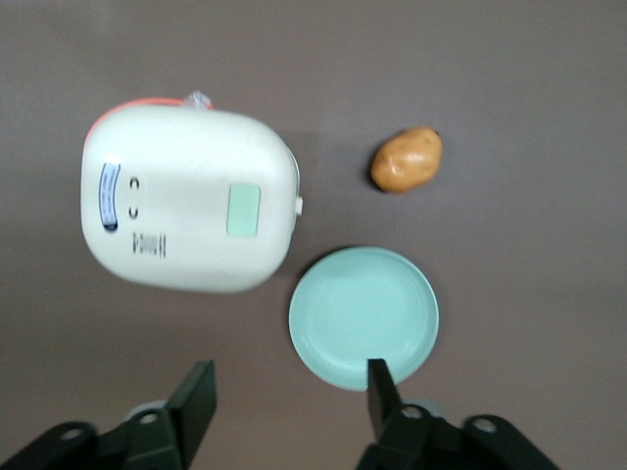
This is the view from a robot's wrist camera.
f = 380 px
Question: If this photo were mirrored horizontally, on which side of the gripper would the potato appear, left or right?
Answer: left

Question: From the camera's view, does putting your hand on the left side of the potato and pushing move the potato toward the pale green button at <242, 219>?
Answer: no

